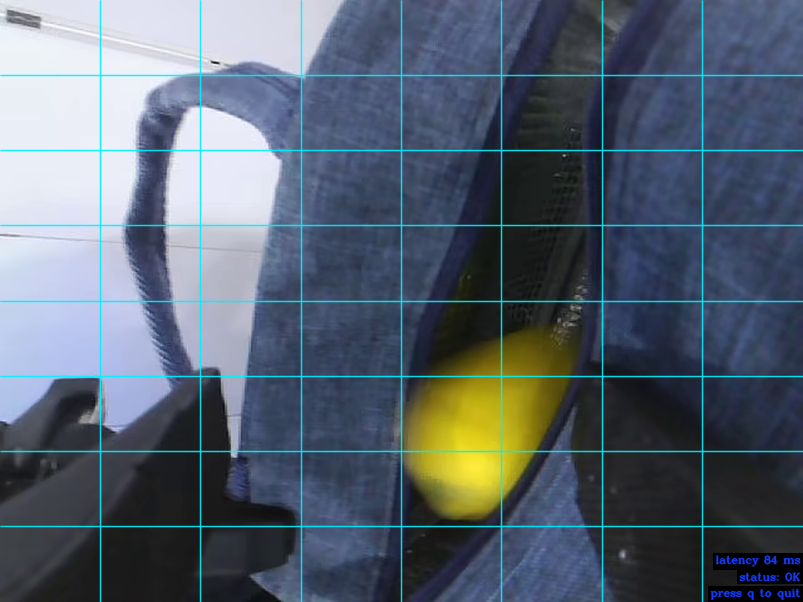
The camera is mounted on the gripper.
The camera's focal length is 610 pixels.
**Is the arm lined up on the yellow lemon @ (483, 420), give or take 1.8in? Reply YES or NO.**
YES

